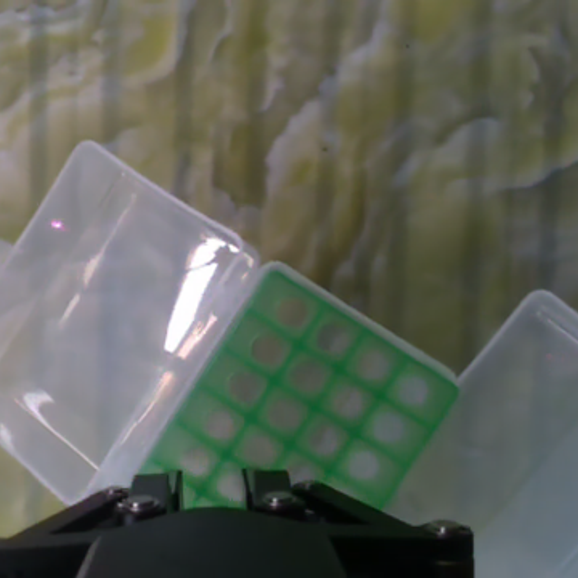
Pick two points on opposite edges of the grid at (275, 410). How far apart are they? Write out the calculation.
Physical size ≈ 8.3 cm
Endpoints: (207, 366), (396, 488)
Apparent size = √((396 - 207)² + (488 - 366)²) = 225 px
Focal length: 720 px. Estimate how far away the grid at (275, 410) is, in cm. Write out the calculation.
Distance = focal length × physical size / apparent size = 720 × 8.3 / 225 = 26.6 cm
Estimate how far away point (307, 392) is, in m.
0.267
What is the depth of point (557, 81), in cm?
38.9
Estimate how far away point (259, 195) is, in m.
0.397
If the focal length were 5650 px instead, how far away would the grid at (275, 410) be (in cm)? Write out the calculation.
Distance = focal length × physical size / apparent size = 5650 × 8.3 / 225 = 208.4 cm
